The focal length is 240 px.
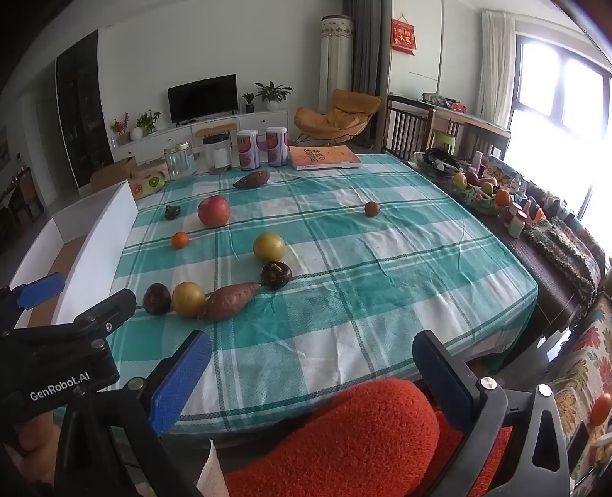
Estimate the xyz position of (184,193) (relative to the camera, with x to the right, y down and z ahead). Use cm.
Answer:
(-33.6, -15.7, 59.0)

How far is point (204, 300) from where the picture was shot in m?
0.292

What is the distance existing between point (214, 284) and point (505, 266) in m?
0.560

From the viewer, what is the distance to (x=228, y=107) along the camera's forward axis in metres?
2.485

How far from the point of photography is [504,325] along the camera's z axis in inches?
11.53

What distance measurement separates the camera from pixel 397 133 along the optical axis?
2178mm

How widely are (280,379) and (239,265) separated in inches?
7.85

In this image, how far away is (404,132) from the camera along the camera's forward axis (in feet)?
6.746

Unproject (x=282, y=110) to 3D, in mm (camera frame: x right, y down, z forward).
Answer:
(-295, -1710, 2581)

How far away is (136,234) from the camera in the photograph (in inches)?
17.73

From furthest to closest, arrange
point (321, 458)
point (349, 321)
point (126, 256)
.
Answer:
point (126, 256) → point (349, 321) → point (321, 458)

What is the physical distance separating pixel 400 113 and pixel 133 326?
102.99 inches

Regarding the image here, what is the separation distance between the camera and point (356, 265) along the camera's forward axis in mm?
376

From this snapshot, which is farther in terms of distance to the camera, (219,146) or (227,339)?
(219,146)

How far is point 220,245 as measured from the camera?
412 mm

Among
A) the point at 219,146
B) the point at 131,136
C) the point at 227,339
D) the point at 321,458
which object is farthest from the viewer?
the point at 131,136

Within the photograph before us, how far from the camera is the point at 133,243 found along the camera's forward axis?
42.5 centimetres

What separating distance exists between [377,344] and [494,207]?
70.5cm

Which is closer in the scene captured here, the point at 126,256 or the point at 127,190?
the point at 126,256

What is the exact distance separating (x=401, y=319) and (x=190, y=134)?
3.027m

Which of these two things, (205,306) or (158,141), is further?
(158,141)

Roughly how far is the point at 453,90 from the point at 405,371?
11.098 feet

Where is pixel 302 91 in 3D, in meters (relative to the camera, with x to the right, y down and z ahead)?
(-0.055, -2.030, 2.581)
